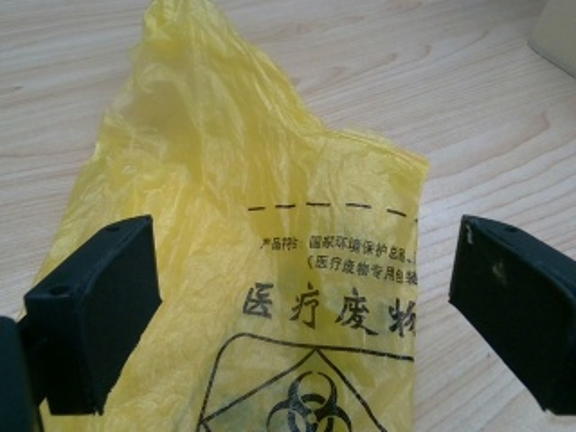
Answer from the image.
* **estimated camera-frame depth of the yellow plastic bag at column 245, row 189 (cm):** 18.6
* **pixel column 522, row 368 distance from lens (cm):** 7.9
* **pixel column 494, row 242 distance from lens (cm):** 8.6
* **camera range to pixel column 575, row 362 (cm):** 6.9
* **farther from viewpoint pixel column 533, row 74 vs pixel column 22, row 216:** pixel column 533, row 74
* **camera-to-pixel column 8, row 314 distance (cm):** 14.7
